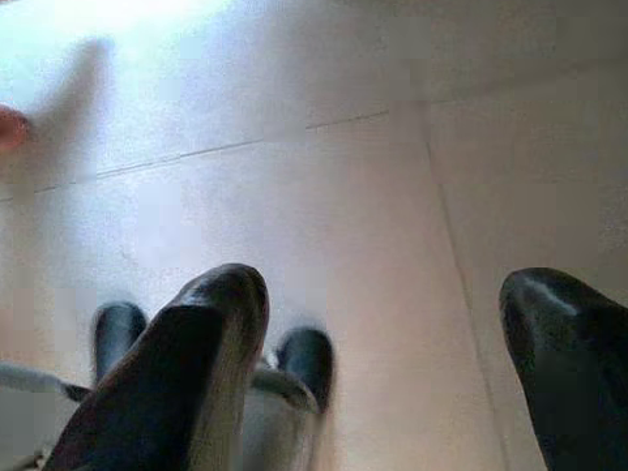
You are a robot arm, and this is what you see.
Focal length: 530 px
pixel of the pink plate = not in view
